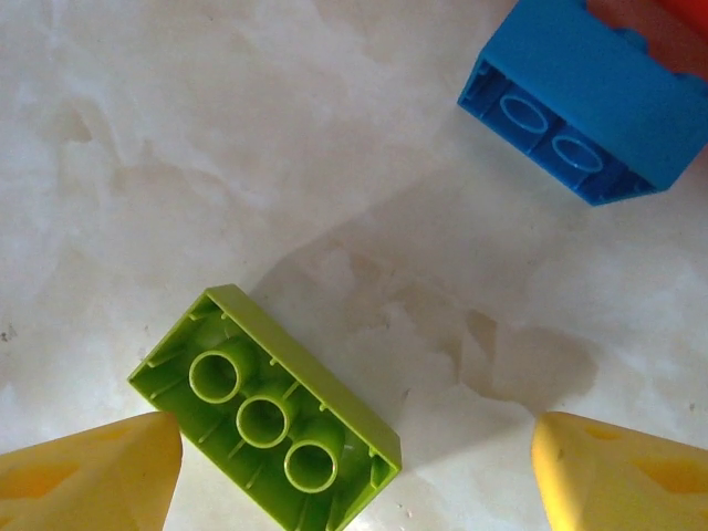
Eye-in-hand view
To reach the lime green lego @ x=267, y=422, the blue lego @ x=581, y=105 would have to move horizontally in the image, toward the left.
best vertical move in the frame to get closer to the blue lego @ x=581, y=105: up
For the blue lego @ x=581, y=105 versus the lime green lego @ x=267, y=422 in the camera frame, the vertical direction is up.
